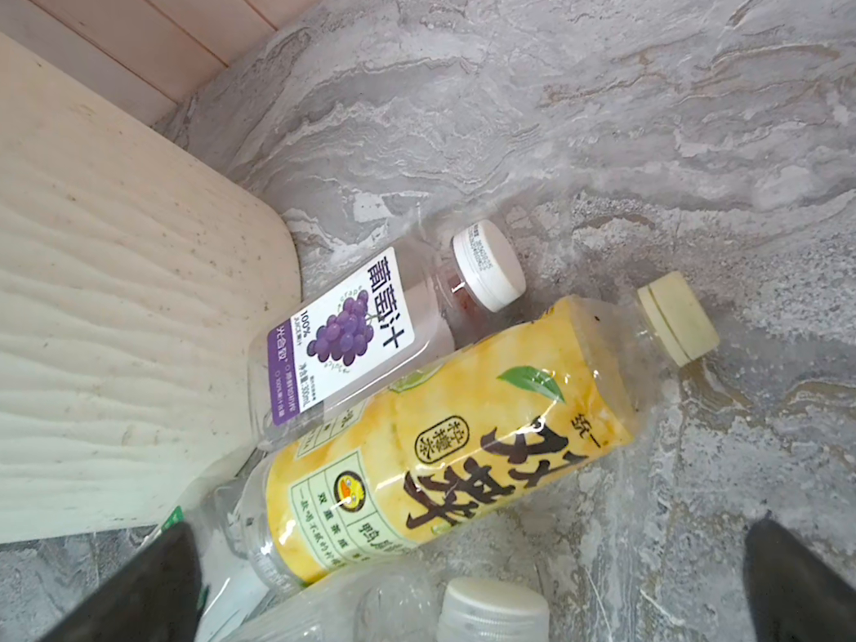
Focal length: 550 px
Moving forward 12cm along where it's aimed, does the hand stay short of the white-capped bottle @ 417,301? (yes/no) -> Yes.
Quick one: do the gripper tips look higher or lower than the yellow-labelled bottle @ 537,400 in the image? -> Lower.
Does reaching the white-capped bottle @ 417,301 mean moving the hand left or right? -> Left.
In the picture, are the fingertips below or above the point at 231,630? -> Above.
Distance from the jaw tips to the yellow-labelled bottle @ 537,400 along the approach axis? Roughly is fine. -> 9cm.
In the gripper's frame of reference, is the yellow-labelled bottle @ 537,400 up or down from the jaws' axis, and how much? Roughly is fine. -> 5cm down.
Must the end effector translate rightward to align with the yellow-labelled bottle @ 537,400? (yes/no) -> Yes.
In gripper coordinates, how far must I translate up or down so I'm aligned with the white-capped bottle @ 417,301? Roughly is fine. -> 5cm down.
